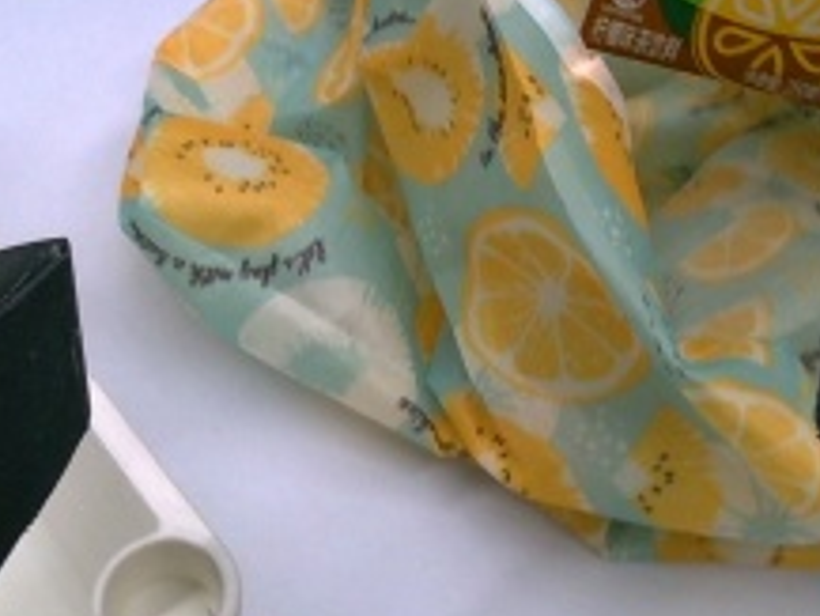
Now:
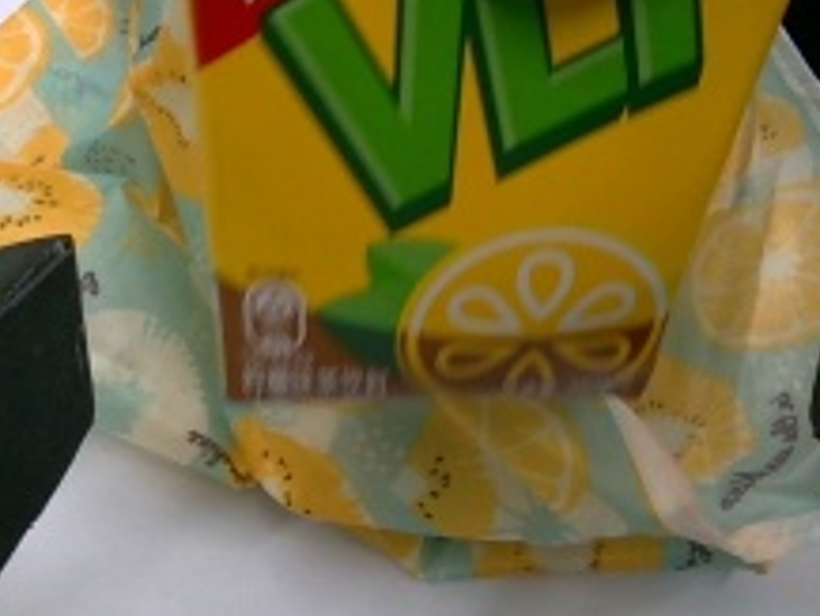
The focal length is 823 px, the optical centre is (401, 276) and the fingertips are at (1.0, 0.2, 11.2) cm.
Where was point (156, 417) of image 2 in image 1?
[371, 381]
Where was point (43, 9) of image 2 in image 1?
out of view
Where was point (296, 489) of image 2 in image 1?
[515, 468]
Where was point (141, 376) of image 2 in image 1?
[359, 341]
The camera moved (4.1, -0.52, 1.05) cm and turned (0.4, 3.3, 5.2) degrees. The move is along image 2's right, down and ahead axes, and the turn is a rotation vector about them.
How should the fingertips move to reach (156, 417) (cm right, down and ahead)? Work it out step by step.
In image 1: (371, 381)
Lens distortion: small
Without the rotation = (371, 381) rotated by (-0.4, -3.3, -5.2) degrees = (333, 392)
Parallax in x = 333 − 156 = 177 px
Pixels from centre = 333 − 401 = -68 px
Depth = (focal length × move right − pixels from centre × move ahead) ÷ parallax = (823 × 4.1 − (-68) × 1.05) ÷ 177 = (3374.3 − (-71.4)) ÷ 177 = 3445.7 ÷ 177 = 19.5 cm
Right of the camera = (x − centre x) × depth ÷ focal length = (156 − 401) × 19.5 ÷ 823 = -5.8 cm
Down from the camera = (y − centre y) × depth ÷ focal length = (417 − 276) × 19.5 ÷ 823 = 3.3 cm
From the fingertips = (right, down, depth) − fingertips = (-5.8, 3.3, 19.5) − (1.0, 0.2, 11.2) = (-6.8, 3.1, 8.3) cm
Is that point where the fingertips would close? no
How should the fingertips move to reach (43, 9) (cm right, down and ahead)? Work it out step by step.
In image 1: out of view, so can't triangulate
Depth by eye ≈ 25.5 cm
Right of the camera = (x − centre x) × depth ÷ focal length = (43 − 401) × 25.5 ÷ 823 = -11.1 cm
Down from the camera = (y − centre y) × depth ÷ focal length = (9 − 276) × 25.5 ÷ 823 = -8.3 cm
From the fingertips = (right, down, depth) − fingertips = (-11.1, -8.3, 25.5) − (1.0, 0.2, 11.2) = (-12.1, -8.5, 14.3) cm
Is that point where the fingertips would close? no
